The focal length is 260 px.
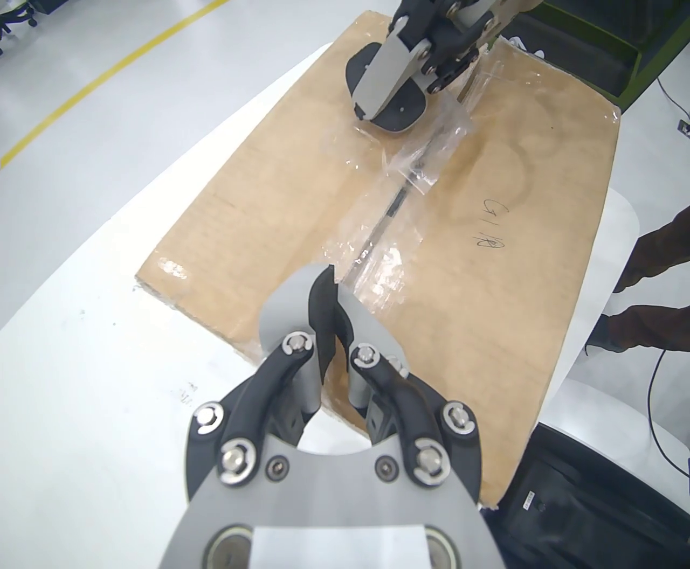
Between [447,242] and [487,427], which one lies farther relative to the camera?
[447,242]

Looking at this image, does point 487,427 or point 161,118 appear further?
point 161,118

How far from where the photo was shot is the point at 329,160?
177 millimetres

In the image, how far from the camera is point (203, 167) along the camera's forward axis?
37.9 cm

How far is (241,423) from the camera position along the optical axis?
6.6 centimetres

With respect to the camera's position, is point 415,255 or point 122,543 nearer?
point 415,255

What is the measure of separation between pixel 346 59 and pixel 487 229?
0.599ft

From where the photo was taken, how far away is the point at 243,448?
60 mm

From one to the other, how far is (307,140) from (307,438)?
285mm

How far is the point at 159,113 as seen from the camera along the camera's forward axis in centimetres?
129.3

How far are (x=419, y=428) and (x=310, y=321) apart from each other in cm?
5.3

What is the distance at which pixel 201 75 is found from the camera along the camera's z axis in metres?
1.374

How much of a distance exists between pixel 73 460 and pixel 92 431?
0.139 ft

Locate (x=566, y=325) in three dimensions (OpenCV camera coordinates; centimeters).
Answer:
(13.2, 2.2, 14.0)

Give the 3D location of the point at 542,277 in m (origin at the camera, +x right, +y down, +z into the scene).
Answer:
(0.123, -0.006, 0.148)

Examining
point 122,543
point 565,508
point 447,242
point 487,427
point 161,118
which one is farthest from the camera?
point 161,118

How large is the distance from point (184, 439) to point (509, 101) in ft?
1.475

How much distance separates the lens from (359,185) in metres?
0.170

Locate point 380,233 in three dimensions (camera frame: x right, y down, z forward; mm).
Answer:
(27, -33, 157)

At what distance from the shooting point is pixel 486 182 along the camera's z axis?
0.547 ft

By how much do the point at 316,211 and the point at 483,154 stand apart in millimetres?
123

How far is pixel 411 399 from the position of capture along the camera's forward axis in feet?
0.241

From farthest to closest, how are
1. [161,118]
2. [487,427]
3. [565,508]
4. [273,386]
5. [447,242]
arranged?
[161,118] > [565,508] > [447,242] > [487,427] > [273,386]
